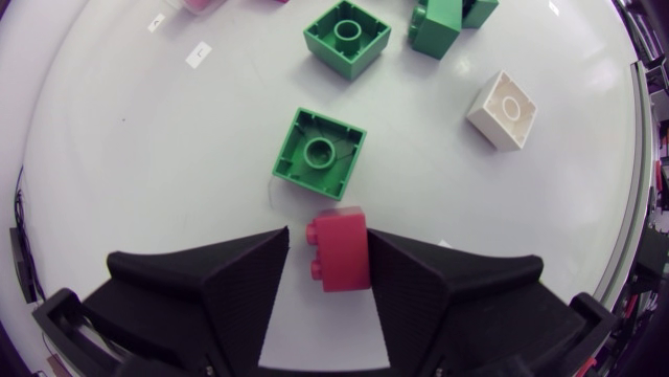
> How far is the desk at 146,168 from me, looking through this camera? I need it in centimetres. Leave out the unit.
13.2
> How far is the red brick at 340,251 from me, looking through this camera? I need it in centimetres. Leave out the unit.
8.7
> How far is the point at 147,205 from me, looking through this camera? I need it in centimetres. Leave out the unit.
13.1
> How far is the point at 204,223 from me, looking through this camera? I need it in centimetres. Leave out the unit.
12.5
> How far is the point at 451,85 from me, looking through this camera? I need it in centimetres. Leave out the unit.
11.7
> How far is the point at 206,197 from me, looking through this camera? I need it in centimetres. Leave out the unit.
12.6
